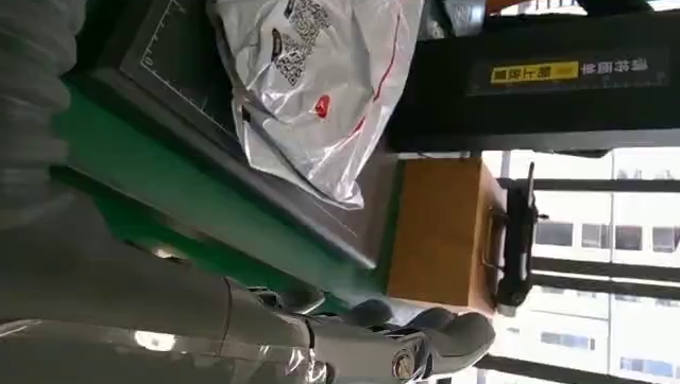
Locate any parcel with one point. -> <323, 52>
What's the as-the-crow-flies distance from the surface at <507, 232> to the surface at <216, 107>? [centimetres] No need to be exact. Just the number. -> 49
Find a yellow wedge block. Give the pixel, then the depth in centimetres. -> Can't see any yellow wedge block.
